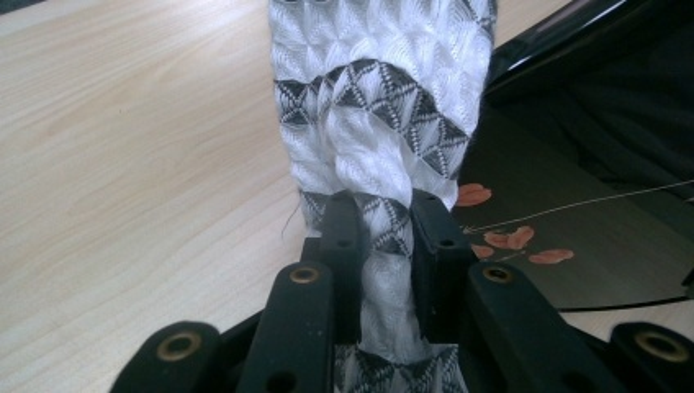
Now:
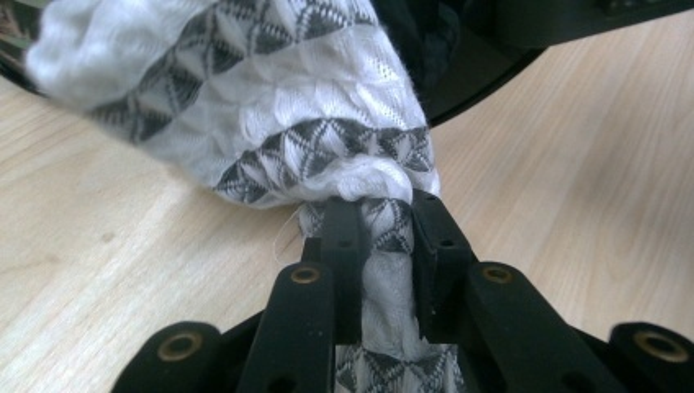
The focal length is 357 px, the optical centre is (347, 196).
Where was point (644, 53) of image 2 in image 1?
out of view
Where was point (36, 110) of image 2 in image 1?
hidden
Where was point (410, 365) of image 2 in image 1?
moved
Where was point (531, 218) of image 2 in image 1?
hidden
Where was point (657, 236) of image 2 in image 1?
out of view
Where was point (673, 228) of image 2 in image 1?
out of view
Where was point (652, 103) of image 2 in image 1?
out of view
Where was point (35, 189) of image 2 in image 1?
hidden
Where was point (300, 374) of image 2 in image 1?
on the gripper
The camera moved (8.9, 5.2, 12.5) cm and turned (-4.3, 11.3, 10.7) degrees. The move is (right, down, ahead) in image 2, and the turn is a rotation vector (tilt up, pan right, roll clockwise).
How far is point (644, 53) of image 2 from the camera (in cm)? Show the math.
Match in image 1: out of view, so can't triangulate
Depth by eye ≈ 22.5 cm
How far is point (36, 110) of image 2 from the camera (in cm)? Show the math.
Match in image 1: hidden, so can't triangulate
Depth by eye ≈ 11.8 cm
